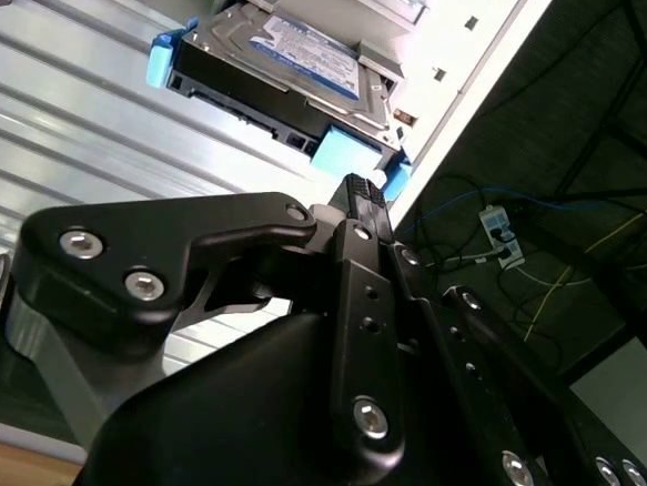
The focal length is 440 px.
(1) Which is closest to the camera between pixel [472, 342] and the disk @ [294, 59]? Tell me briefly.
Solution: Pixel [472, 342] and the disk @ [294, 59] differ in depth, and the closer of them is pixel [472, 342].
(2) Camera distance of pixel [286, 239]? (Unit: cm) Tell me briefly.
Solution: The range from the camera to pixel [286, 239] is 11.0 cm.
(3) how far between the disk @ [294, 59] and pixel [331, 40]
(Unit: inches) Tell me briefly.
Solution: The distance of the disk @ [294, 59] from pixel [331, 40] is about 3.5 in.
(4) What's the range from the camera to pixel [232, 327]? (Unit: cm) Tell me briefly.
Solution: The camera is separated from pixel [232, 327] by 48.1 cm.
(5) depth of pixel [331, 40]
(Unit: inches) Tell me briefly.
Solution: The camera is separated from pixel [331, 40] by 11.4 in.
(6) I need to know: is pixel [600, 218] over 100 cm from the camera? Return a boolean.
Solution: true
